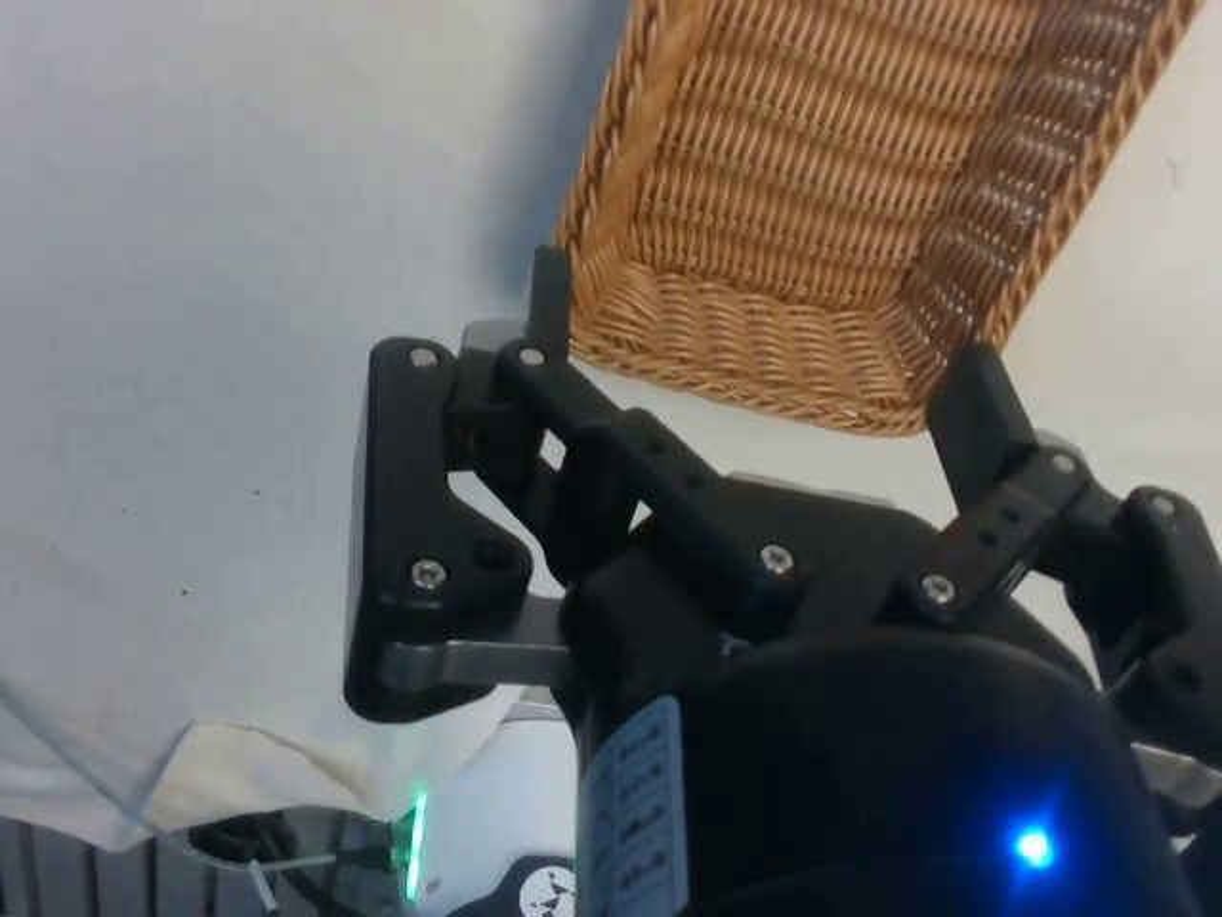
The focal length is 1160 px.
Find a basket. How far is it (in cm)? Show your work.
Pixel: (839, 174)
Opposite edges: (562, 217), (1077, 217)
Apparent size = 1077 - 562 = 515 px
Physical size ≈ 19.8 cm
Depth = focal length × physical size / apparent size = 1160 × 19.8 / 515 = 44.6 cm
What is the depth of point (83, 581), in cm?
64.1
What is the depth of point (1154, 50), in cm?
41.5
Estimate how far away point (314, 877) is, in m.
0.801
